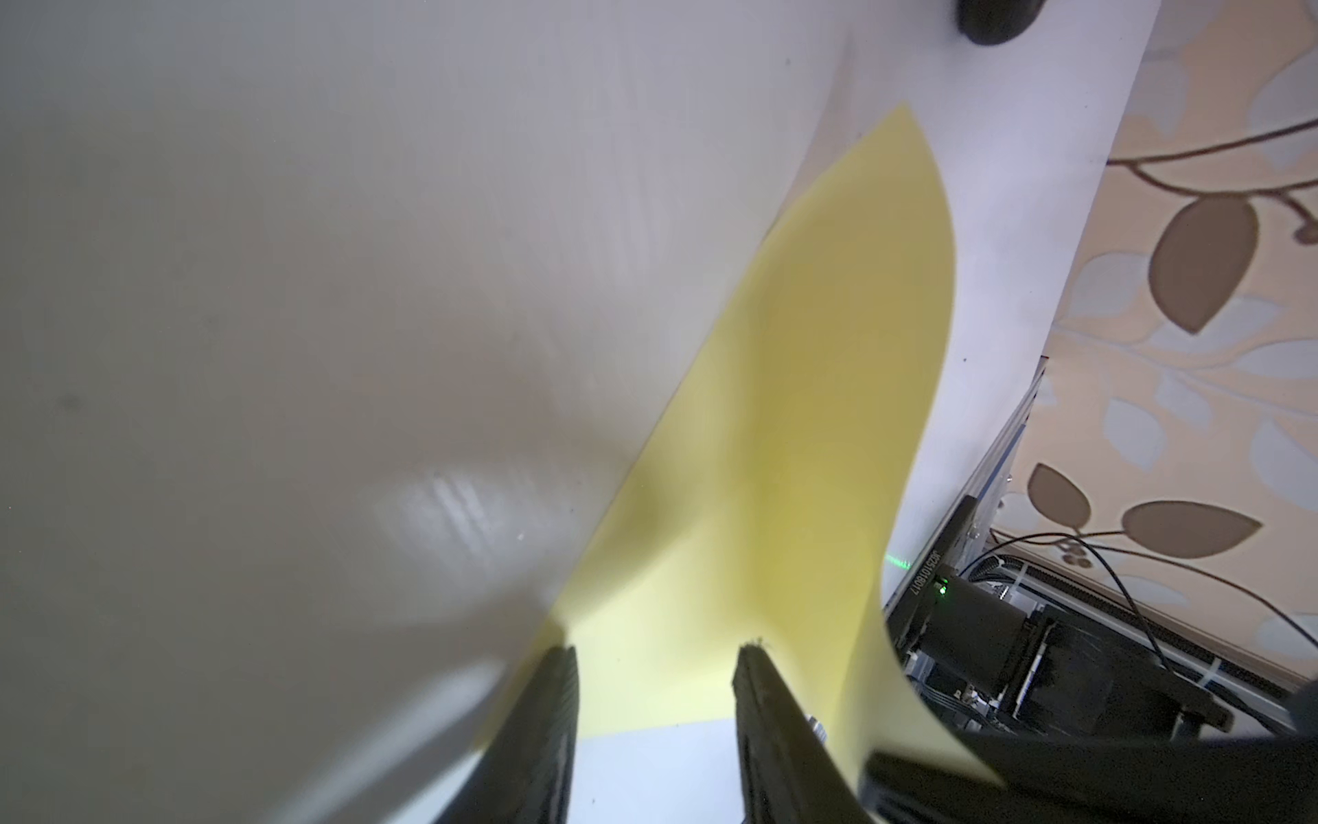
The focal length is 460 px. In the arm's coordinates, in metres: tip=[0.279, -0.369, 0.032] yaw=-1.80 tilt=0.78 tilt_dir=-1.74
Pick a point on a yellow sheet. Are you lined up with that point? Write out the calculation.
Yellow sheet: at (734, 551)
Spot straight below the gripper: (616, 630)
Gap right in the picture ≈ 0.038 m
Gap up in the picture ≈ 0.001 m
Picture right, in the arm's axes = (cos(yaw), sin(yaw)) = (cos(-1.80), sin(-1.80)) = (-0.227, -0.974)
Picture up, in the arm's axes = (-sin(yaw), cos(yaw)) = (0.974, -0.227)
Move = gap right × picture right + gap up × picture up = 0.038 × (-0.227, -0.974) + 0.001 × (0.974, -0.227) = (-0.008, -0.037) m
New position = tip + move = (0.279, -0.369) + (-0.008, -0.037) = (0.271, -0.406) m
Length of the move = √((-0.008)² + (-0.037)²) = 0.038 m
Lined up (within 0.02 m)? 0.038 ≥ 0.02, so no
